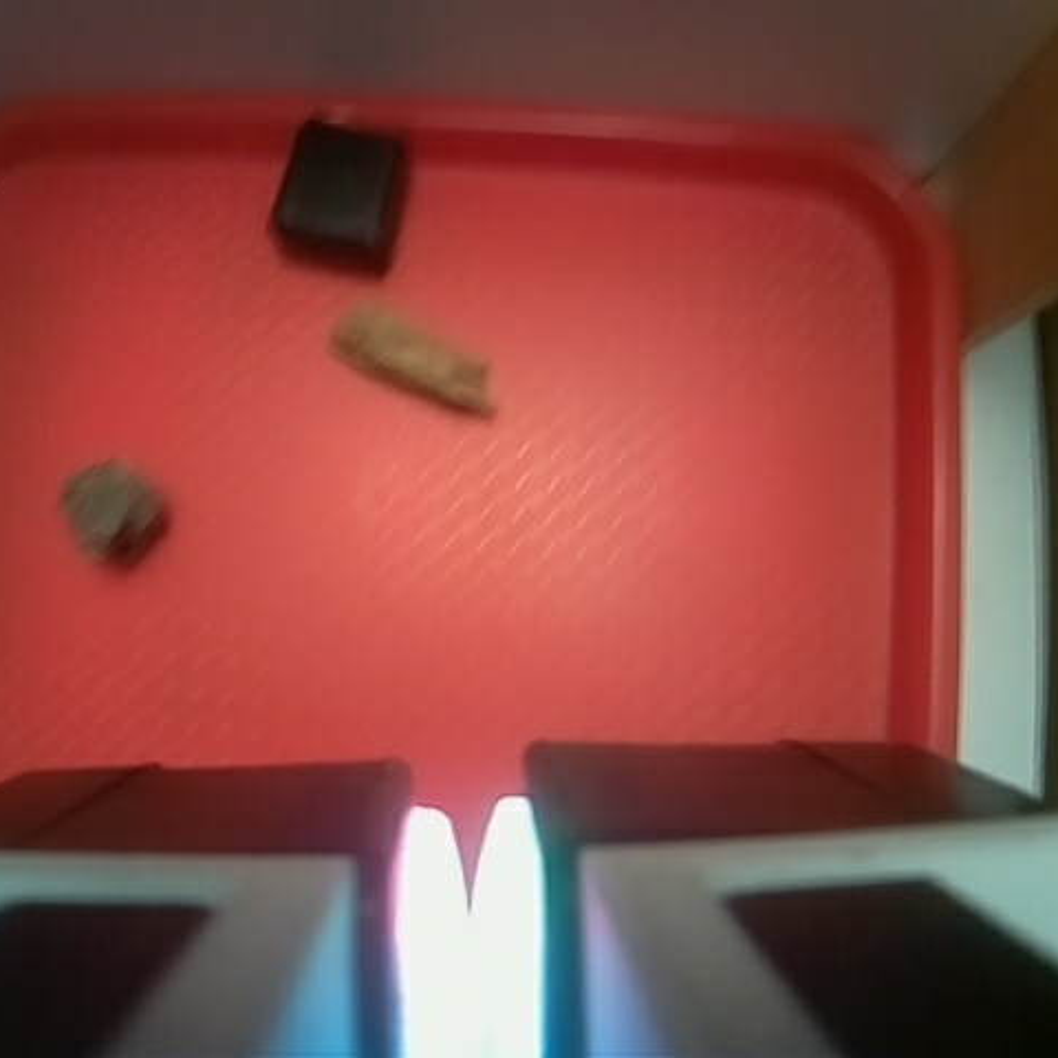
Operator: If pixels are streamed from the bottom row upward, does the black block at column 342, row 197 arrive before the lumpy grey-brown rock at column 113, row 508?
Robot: no
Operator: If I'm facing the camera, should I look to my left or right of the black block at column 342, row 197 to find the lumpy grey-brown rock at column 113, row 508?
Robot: right
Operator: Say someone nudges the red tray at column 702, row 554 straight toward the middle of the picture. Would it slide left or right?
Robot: left
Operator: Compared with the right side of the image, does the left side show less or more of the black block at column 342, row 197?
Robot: more
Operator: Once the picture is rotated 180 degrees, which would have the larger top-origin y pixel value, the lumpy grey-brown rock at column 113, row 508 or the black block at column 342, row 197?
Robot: the black block
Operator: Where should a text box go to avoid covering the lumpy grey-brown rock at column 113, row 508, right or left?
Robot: right
